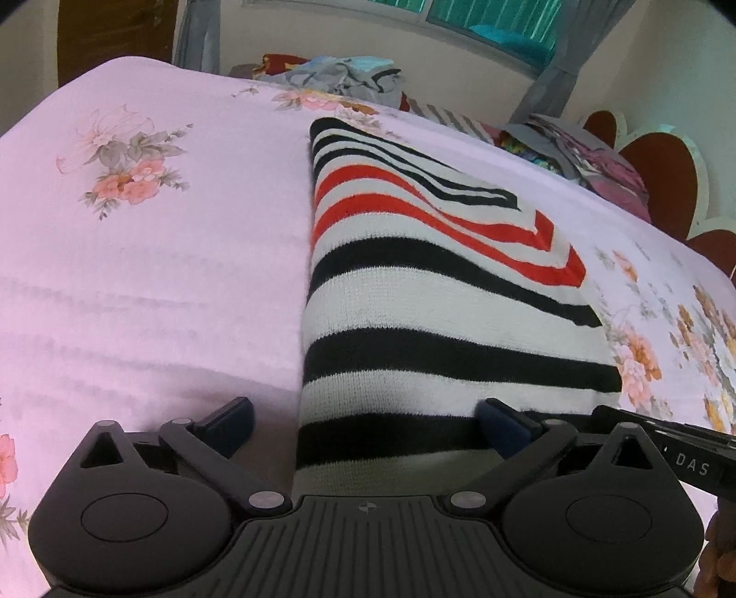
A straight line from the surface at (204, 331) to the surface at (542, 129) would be 1556 millimeters long.
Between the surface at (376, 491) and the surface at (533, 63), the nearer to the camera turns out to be the surface at (376, 491).
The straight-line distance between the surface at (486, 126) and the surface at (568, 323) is 1760 millimeters.
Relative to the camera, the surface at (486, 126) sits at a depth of 1522 millimeters.
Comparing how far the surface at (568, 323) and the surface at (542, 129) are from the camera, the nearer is the surface at (568, 323).
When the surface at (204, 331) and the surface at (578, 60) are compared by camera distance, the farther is the surface at (578, 60).
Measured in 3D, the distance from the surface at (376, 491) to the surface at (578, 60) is 2233 millimeters.
